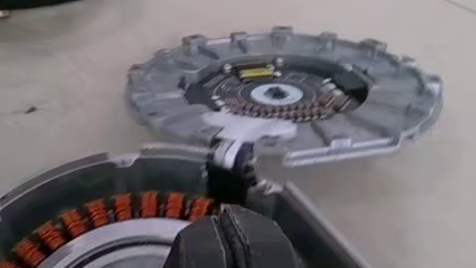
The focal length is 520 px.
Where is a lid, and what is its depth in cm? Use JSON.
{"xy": [310, 98], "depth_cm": 15.6}
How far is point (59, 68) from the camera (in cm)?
19.5
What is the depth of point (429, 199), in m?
0.149
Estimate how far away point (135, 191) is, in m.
0.128
